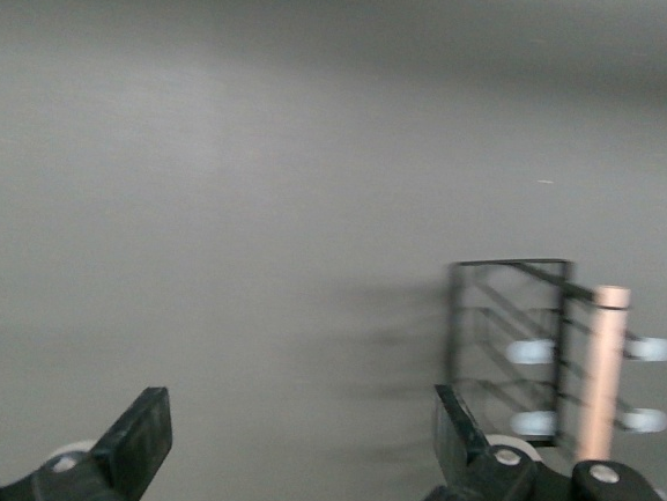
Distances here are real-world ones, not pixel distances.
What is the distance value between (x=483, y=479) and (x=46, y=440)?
1.863 ft

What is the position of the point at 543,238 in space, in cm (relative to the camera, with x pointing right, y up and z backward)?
(23.9, 1.3, -50.9)

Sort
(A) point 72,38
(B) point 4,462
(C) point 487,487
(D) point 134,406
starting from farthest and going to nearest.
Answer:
(B) point 4,462 → (A) point 72,38 → (D) point 134,406 → (C) point 487,487

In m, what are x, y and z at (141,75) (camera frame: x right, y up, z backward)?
(-0.200, 0.182, -0.460)

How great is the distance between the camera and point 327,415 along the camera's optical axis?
20.53 inches

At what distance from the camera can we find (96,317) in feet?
1.608

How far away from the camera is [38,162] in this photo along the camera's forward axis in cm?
46.5

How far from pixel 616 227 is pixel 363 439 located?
1.255ft

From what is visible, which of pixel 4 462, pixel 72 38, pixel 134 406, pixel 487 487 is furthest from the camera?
pixel 4 462

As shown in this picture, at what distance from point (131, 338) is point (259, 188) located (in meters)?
0.220

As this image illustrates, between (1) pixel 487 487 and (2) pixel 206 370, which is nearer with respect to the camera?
(1) pixel 487 487

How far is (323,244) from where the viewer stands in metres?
0.495

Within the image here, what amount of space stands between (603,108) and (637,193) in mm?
106

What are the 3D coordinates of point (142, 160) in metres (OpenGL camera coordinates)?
(-0.202, 0.096, -0.471)

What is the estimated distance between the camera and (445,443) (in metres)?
0.134

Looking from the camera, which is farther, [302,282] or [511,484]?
[302,282]

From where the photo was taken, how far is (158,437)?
0.464ft

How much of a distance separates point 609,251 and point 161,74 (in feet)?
1.755

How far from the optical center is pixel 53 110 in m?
0.459

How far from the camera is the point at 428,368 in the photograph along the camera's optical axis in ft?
1.710

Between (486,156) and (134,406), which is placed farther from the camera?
(486,156)

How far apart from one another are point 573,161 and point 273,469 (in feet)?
1.620

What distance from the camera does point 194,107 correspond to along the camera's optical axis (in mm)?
467
